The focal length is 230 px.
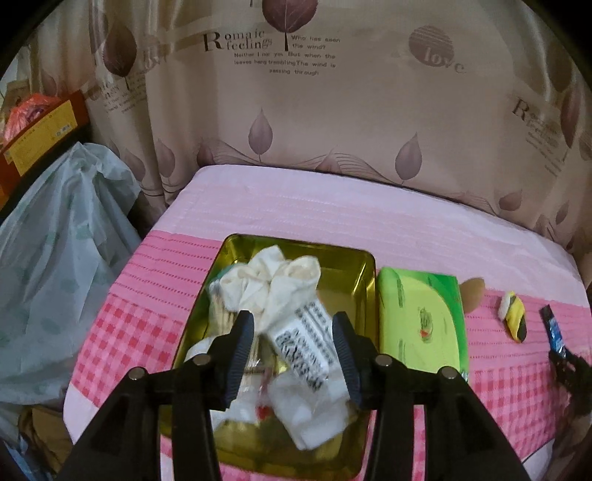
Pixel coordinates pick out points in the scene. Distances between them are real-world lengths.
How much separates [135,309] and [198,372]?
0.820 ft

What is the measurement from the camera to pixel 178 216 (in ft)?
1.173

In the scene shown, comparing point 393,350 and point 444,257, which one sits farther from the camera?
point 444,257

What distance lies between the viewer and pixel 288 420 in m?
0.153

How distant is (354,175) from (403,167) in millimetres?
99

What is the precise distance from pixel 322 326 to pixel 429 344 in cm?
9.6

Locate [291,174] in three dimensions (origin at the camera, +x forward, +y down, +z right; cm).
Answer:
(42.6, -15.7, -0.1)

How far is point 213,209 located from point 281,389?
0.299 metres

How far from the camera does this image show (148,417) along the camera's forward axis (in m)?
0.048

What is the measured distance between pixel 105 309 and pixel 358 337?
333 millimetres

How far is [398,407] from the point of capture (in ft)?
0.167

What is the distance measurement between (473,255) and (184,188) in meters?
0.587

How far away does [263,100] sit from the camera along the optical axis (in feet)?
1.123

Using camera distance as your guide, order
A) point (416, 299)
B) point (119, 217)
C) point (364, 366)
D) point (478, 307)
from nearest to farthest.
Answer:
point (364, 366), point (416, 299), point (478, 307), point (119, 217)

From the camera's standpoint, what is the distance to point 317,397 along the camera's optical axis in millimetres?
140

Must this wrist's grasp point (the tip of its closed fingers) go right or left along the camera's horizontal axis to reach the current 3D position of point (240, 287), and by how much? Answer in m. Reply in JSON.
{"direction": "left", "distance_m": 0.041}

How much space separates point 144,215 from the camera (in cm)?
69.1

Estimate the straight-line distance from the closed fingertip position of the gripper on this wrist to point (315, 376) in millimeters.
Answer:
61

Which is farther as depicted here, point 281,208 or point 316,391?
point 281,208

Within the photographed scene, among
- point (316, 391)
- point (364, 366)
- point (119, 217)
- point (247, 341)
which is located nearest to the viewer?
point (364, 366)

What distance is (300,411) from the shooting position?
15.6 cm

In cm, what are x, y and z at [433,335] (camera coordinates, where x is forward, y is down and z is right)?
(16.2, 7.2, 12.5)

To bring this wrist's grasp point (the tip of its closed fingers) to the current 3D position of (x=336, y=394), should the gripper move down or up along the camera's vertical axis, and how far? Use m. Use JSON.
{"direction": "down", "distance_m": 0.067}

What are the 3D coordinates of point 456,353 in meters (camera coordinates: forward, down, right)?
(0.149, 0.089, 0.148)

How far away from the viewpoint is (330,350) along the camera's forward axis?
16.3 centimetres

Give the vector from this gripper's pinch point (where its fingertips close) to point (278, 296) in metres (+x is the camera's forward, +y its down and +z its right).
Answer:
(0.036, -0.004, -0.009)

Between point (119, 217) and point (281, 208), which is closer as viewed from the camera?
point (281, 208)
